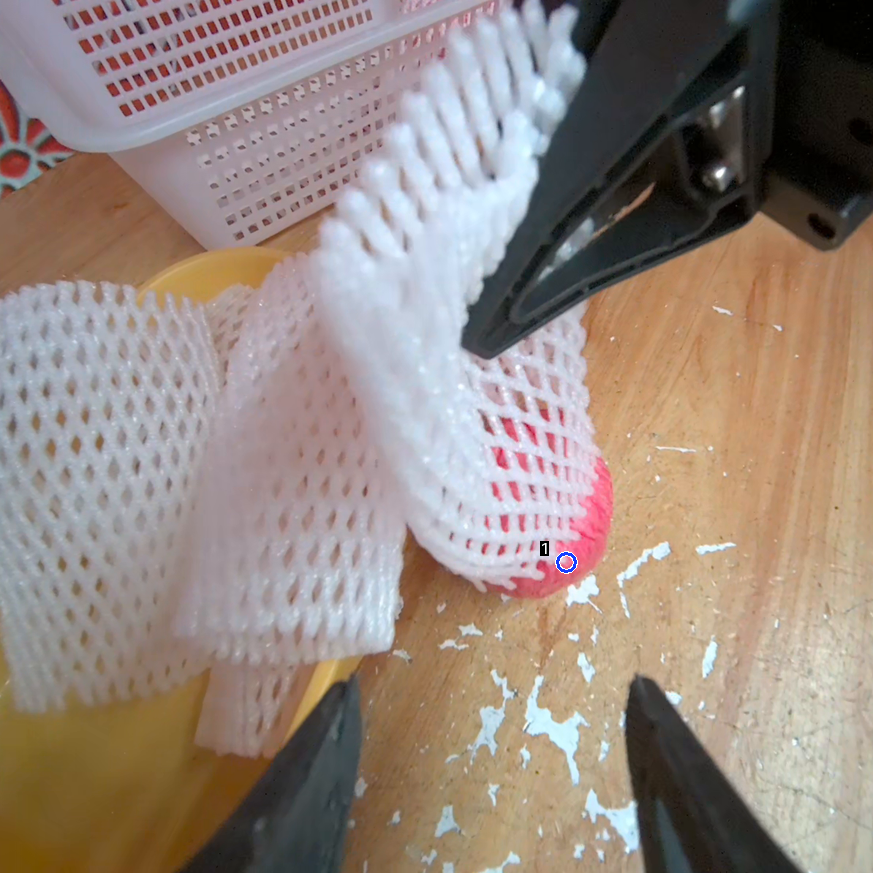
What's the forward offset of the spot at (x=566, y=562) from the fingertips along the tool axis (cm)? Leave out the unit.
7.3
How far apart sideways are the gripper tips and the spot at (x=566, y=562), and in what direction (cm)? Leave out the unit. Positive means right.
2.6
